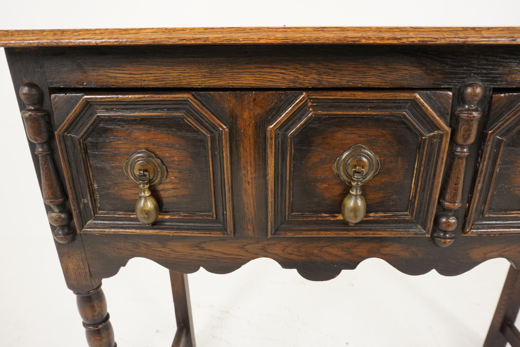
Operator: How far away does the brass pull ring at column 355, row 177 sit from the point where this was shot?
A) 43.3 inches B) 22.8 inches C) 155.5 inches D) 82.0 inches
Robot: B
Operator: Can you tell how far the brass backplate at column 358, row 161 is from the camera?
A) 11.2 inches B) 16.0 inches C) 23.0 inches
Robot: C
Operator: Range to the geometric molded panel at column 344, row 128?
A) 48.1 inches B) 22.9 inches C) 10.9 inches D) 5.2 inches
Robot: B
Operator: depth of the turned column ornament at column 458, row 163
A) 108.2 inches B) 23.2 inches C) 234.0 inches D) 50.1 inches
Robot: B
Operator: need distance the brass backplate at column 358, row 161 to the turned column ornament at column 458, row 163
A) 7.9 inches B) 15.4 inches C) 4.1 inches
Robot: C
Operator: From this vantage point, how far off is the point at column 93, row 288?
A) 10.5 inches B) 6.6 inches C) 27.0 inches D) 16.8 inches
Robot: C
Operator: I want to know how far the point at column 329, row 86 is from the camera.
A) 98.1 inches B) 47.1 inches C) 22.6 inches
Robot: C
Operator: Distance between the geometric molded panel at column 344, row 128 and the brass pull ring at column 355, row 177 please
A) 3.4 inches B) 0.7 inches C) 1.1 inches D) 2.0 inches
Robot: D
